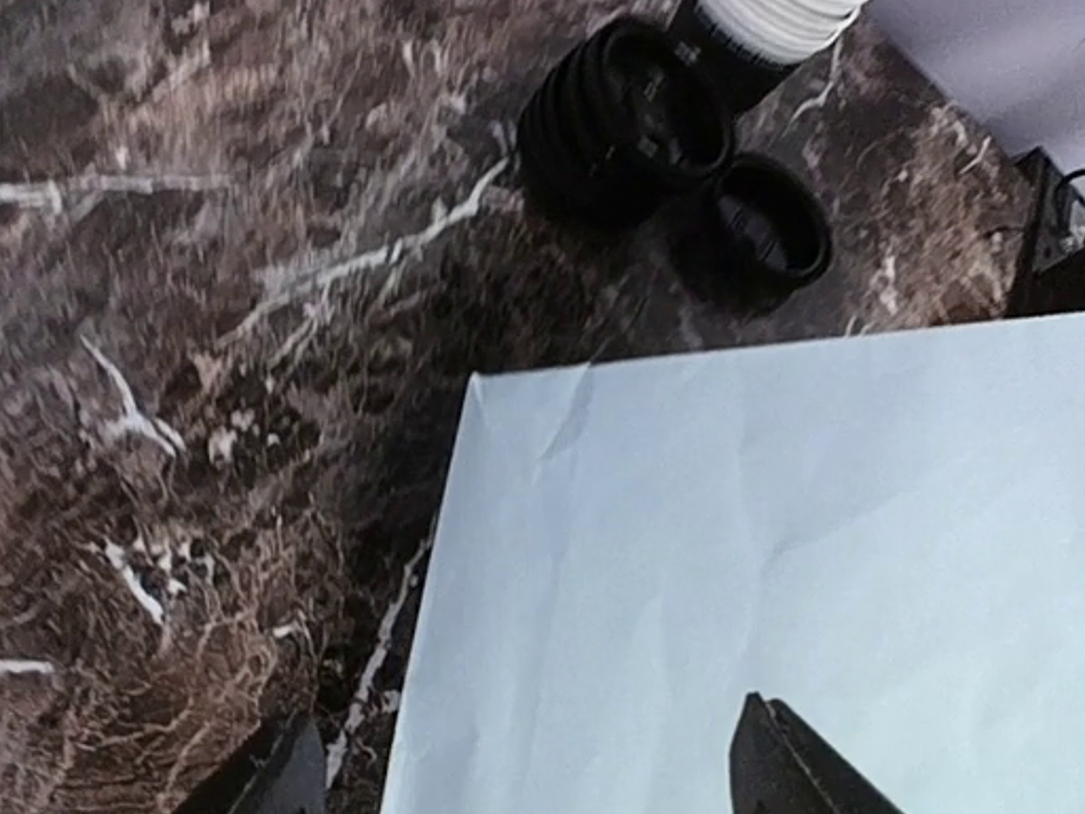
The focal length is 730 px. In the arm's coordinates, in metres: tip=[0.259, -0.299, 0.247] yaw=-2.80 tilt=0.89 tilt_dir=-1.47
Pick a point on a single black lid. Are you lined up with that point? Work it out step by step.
Single black lid: pixel (768, 229)
Where the gripper would land if lowered straight down: (387, 700)
Gap right in the picture ≈ 0.208 m
Gap up in the picture ≈ 0.254 m
Picture right, in the arm's axes = (cos(yaw), sin(yaw)) = (cos(-2.80), sin(-2.80)) = (-0.942, -0.335)
Picture up, in the arm's axes = (-sin(yaw), cos(yaw)) = (0.335, -0.942)
Move = gap right × picture right + gap up × picture up = 0.208 × (-0.942, -0.335) + 0.254 × (0.335, -0.942) = (-0.111, -0.309) m
New position = tip + move = (0.259, -0.299) + (-0.111, -0.309) = (0.148, -0.608) m
Distance to move = √((-0.111)² + (-0.309)²) = 0.328 m
Lined up (within 0.02 m)? 0.328 ≥ 0.02, so no
